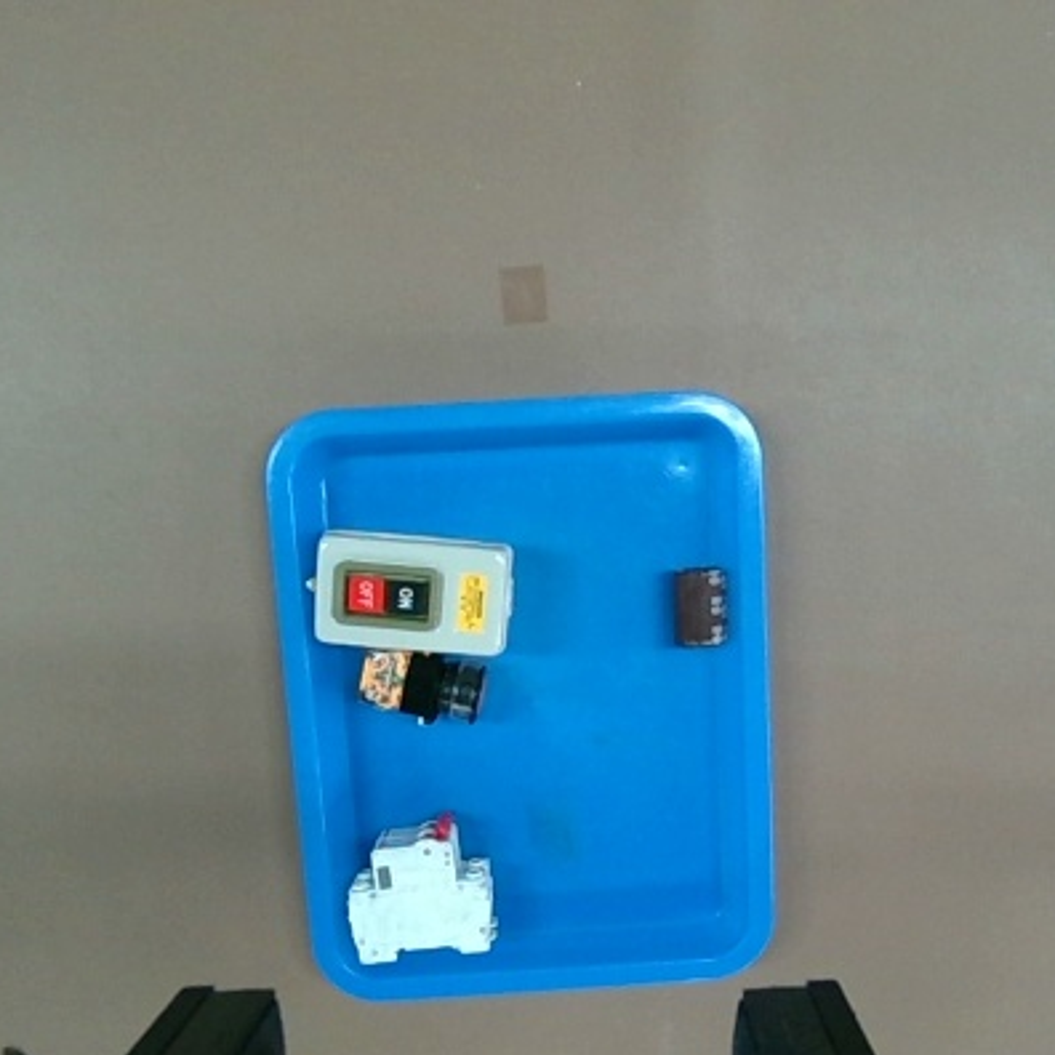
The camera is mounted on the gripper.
> what is distance of the blue tray to the camera
Use a full sentence.
The blue tray lies at roughly 0.61 m from the camera.
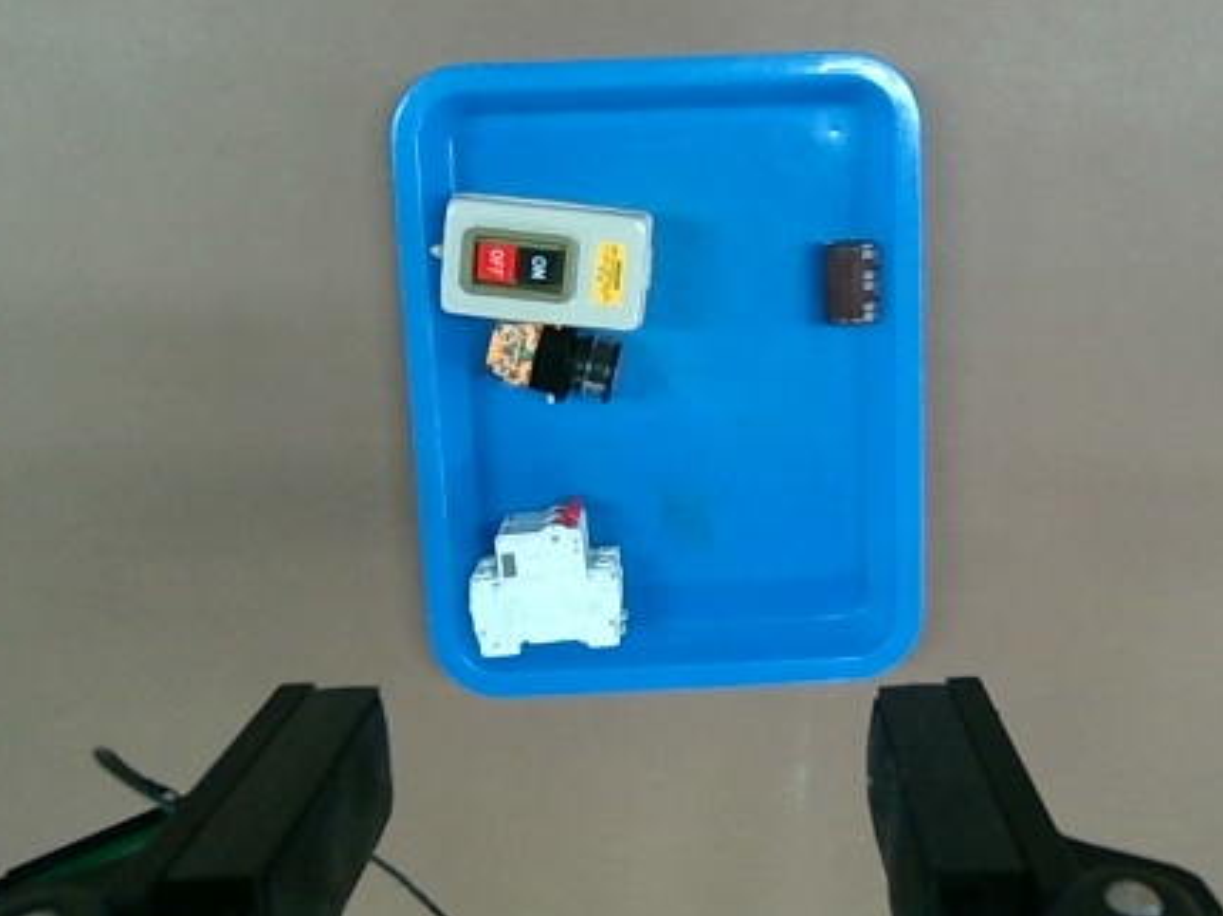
> what is distance of the blue tray to the camera
Use a full sentence.
The blue tray lies at roughly 0.61 m from the camera.
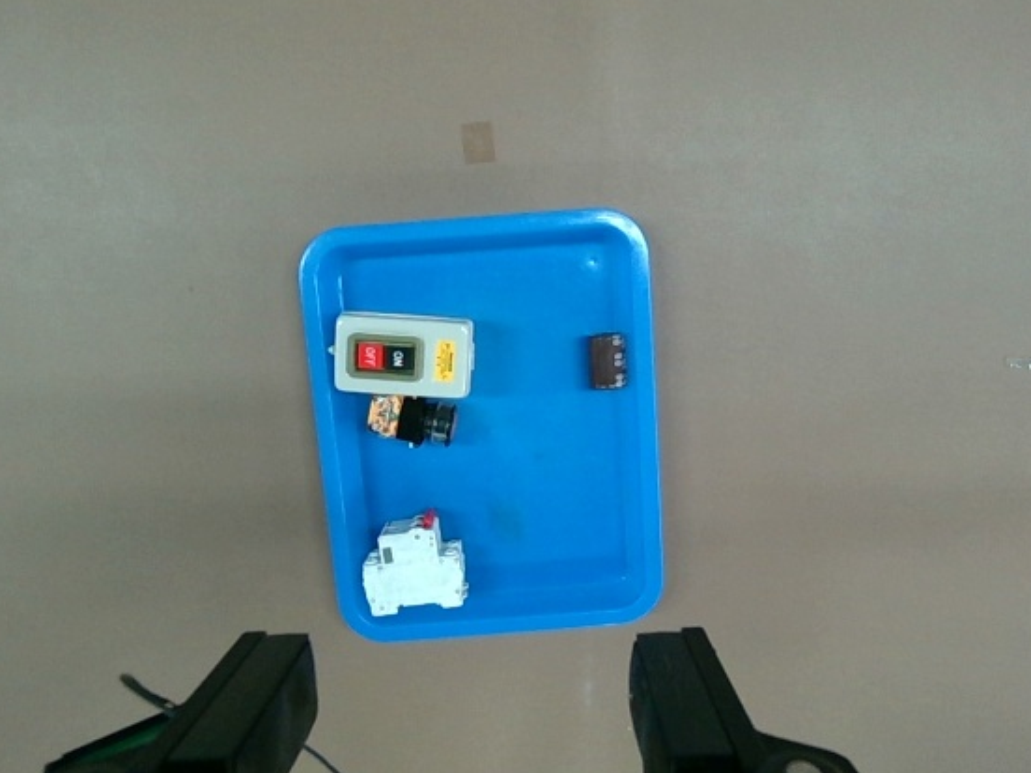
> what is distance of the blue tray to the camera
Use a full sentence.
The blue tray lies at roughly 0.60 m from the camera.
